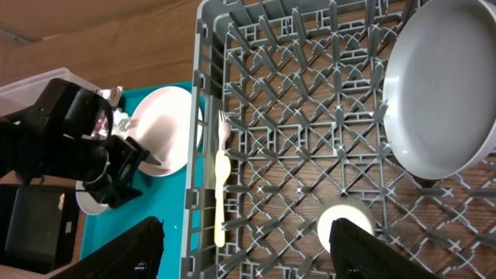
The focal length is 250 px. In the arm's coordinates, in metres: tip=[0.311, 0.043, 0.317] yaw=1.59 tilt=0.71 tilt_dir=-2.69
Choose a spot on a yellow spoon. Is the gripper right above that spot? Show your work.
Yellow spoon: pixel (222, 163)
Spot straight below the gripper: (317, 201)
Gap right in the picture: about -0.143 m
Gap up in the picture: about 0.060 m
Picture right, in the arm's axes = (cos(yaw), sin(yaw)) = (cos(1.59), sin(1.59)) = (-0.019, 1.000)
Picture up, in the arm's axes = (-sin(yaw), cos(yaw)) = (-1.000, -0.019)
Move = gap right * picture right + gap up * picture up = -0.143 * (-0.019, 1.000) + 0.060 * (-1.000, -0.019) = (-0.057, -0.144) m
Target = tip + move = (0.311, 0.043) + (-0.057, -0.144) = (0.254, -0.101) m
Distance to move = sqrt((-0.057)^2 + (-0.144)^2) = 0.155 m
Lined up (within 0.02 m)? 0.155 >= 0.02, so no
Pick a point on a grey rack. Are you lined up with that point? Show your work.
Grey rack: pixel (291, 56)
Spot straight below the gripper: (317, 201)
Gap right in the picture: about -0.030 m
Gap up in the picture: about 0.246 m
Picture right, in the arm's axes = (cos(yaw), sin(yaw)) = (cos(1.59), sin(1.59)) = (-0.019, 1.000)
Picture up, in the arm's axes = (-sin(yaw), cos(yaw)) = (-1.000, -0.019)
Move = gap right * picture right + gap up * picture up = -0.030 * (-0.019, 1.000) + 0.246 * (-1.000, -0.019) = (-0.245, -0.035) m
Target = tip + move = (0.311, 0.043) + (-0.245, -0.035) = (0.066, 0.008) m
Distance to move = sqrt((-0.245)^2 + (-0.035)^2) = 0.247 m
Lined up (within 0.02 m)? 0.247 >= 0.02, so no
